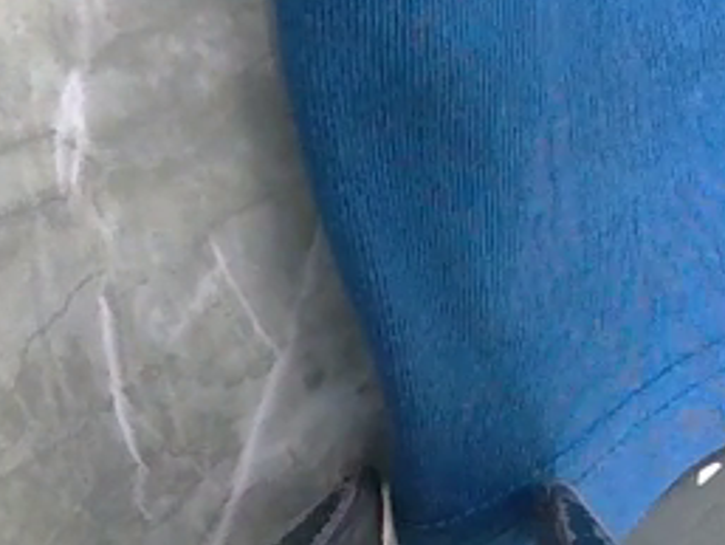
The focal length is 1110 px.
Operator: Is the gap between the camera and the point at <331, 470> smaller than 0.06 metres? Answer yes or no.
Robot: No.
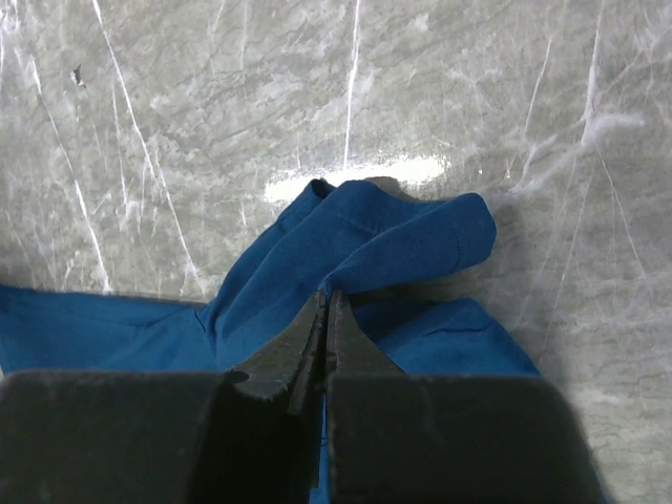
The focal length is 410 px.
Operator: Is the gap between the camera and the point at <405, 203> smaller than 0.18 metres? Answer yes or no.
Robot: No.
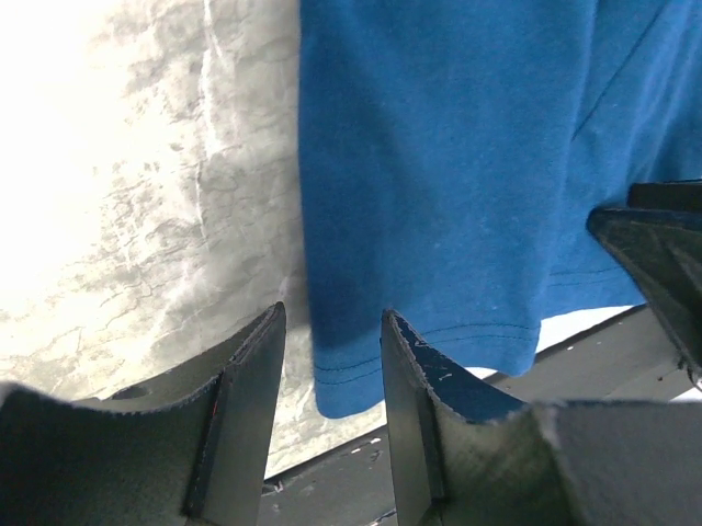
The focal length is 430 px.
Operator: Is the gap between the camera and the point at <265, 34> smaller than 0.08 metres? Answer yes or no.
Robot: No.
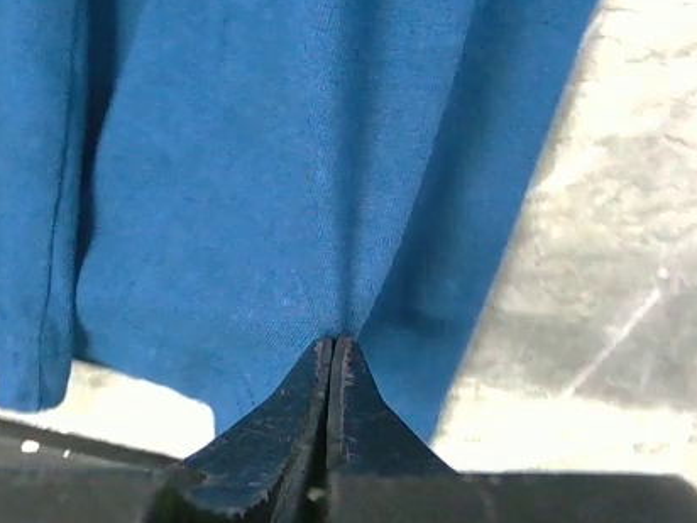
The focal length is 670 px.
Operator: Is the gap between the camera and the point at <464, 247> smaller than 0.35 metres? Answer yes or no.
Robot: Yes.
